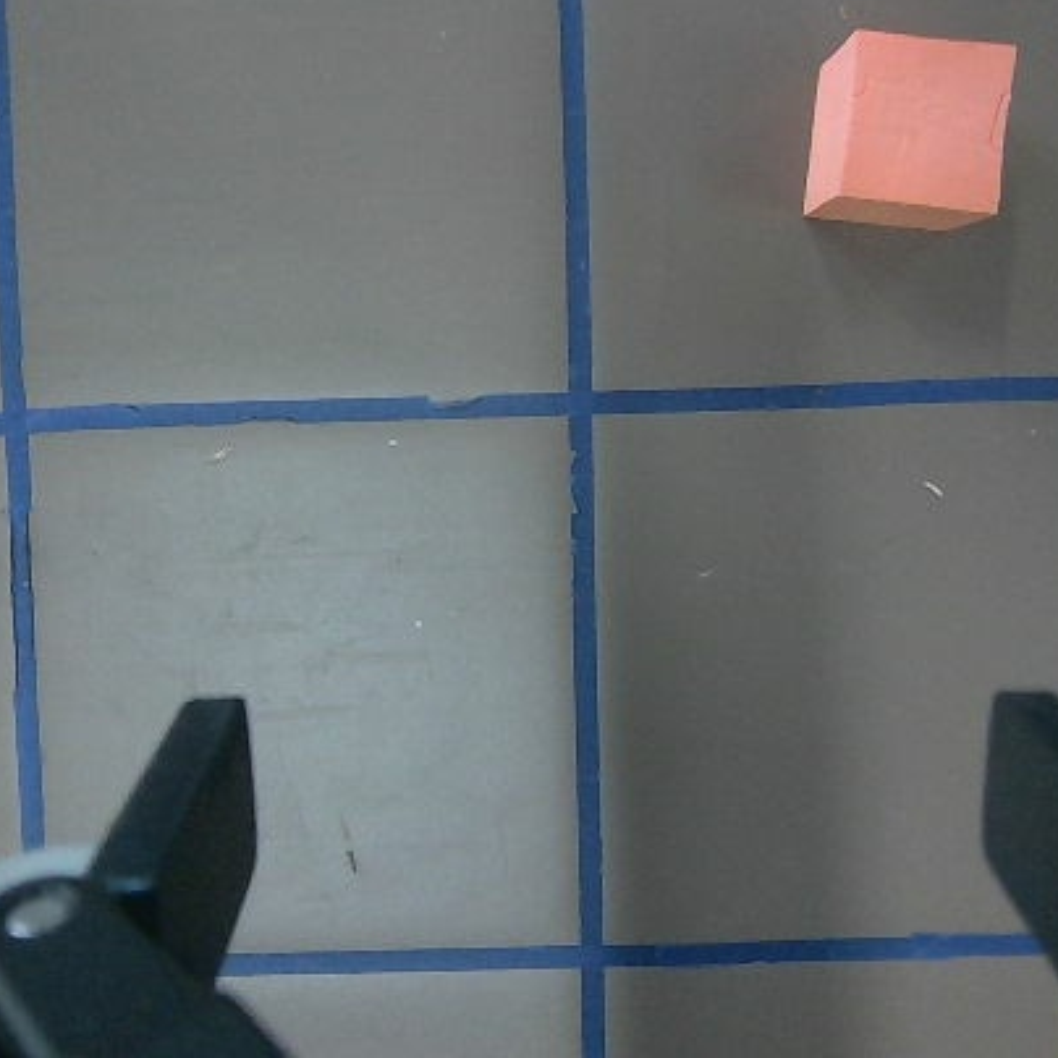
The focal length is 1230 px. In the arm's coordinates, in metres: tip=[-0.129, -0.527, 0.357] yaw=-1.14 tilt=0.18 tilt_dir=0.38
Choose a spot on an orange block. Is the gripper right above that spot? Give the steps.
Orange block: pixel (912, 108)
Where the gripper would land: (570, 494)
Gap right in the image ≈ 0.127 m
Gap up in the image ≈ 0.145 m
Image right, in the arm's axes = (cos(yaw), sin(yaw)) = (cos(-1.14), sin(-1.14)) = (0.418, -0.909)
Image up, in the arm's axes = (-sin(yaw), cos(yaw)) = (0.909, 0.418)
Move = gap right × image right + gap up × image up = 0.127 × (0.418, -0.909) + 0.145 × (0.909, 0.418) = (0.185, -0.055) m
Target = tip + move = (-0.129, -0.527) + (0.185, -0.055) = (0.056, -0.582) m
Length of the move = √(0.185² + (-0.055)²) = 0.193 m
Lined up (within 0.02 m)? 0.193 ≥ 0.02, so no
